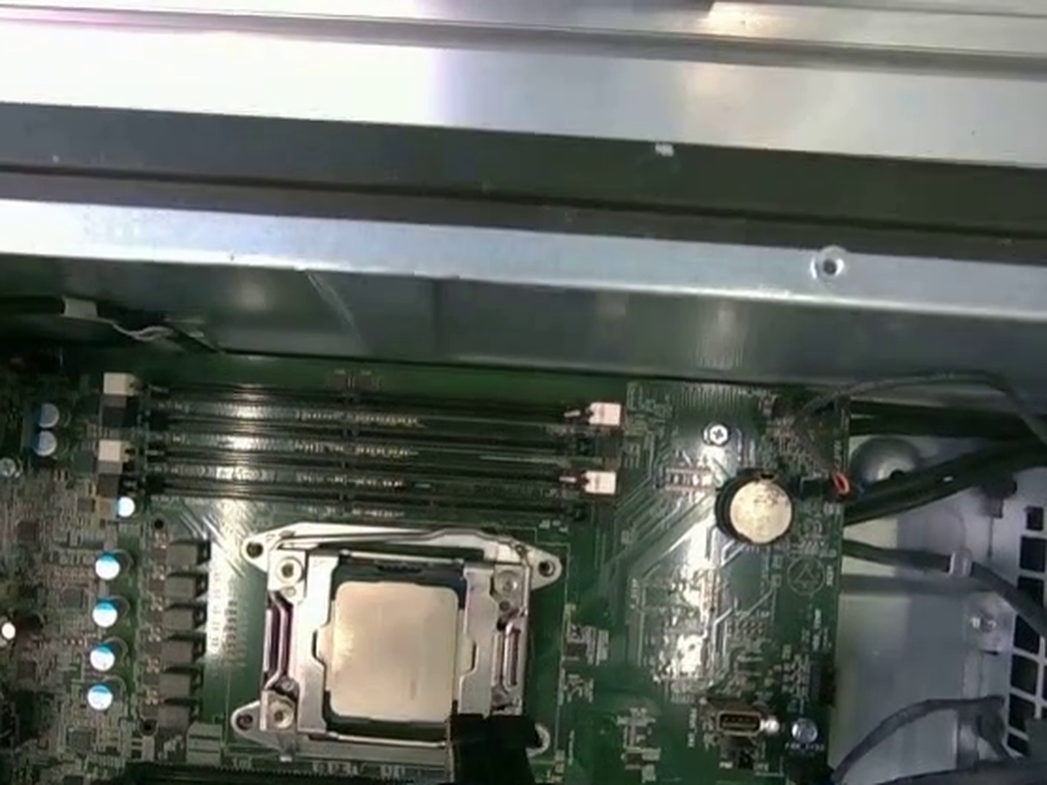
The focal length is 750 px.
To approach the cpu located at (390, 650) from the side away from the coin battery located at (756, 505), do I come in from the right or left, in the camera view?
Answer:
left
Which direction, right or left, is a sideways-moving arm going if it passes over the cpu located at (390, 650) before the coin battery located at (756, 505)?
Answer:
right
